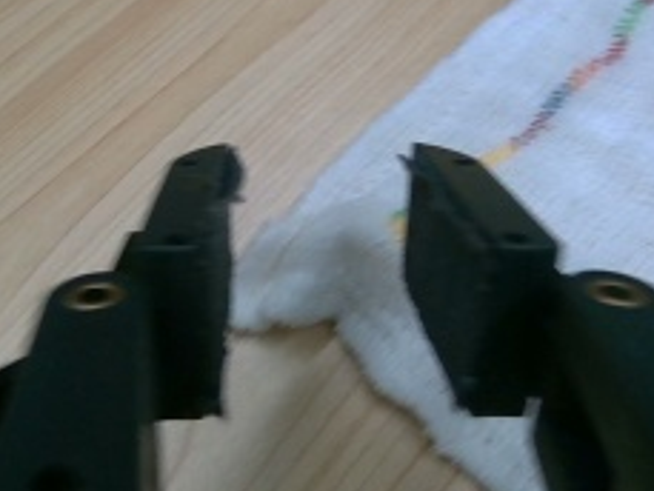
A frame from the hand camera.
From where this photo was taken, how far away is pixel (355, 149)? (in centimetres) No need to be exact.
16 cm

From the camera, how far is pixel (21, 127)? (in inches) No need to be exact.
7 in

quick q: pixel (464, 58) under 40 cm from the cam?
Yes

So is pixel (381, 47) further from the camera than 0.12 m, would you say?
Yes

